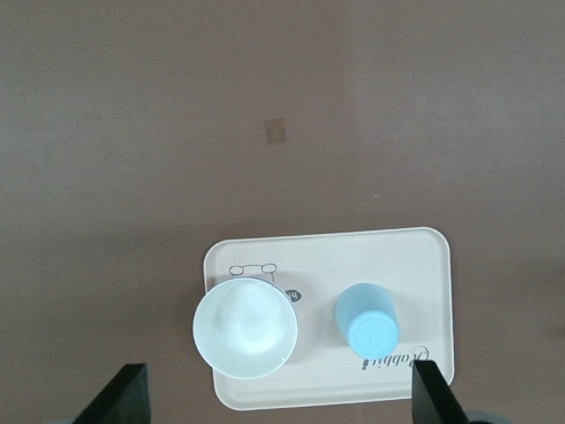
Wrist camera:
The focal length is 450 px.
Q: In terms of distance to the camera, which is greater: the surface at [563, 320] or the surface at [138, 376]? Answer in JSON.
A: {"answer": "surface at [563, 320]"}
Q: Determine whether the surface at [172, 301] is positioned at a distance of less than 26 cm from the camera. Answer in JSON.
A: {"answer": false}
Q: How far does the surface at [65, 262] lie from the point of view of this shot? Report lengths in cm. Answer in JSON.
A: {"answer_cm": 57.6}
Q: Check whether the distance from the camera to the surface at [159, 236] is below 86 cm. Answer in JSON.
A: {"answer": true}
